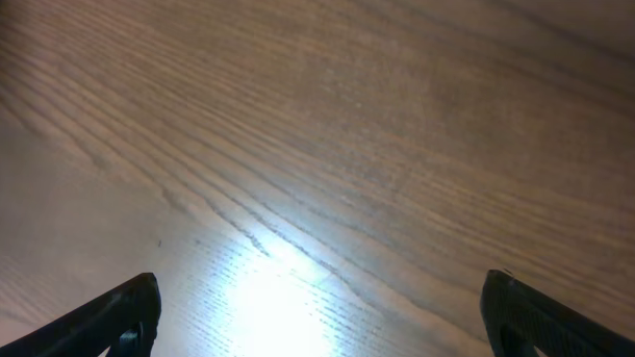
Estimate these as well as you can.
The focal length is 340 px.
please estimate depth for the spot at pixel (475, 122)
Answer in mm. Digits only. 228
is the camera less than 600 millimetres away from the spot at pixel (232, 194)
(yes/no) yes
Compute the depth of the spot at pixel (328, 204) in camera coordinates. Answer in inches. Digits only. 10.2
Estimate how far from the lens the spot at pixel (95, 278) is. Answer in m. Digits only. 0.321
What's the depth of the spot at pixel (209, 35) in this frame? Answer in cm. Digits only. 27.4
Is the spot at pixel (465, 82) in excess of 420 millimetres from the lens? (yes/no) no
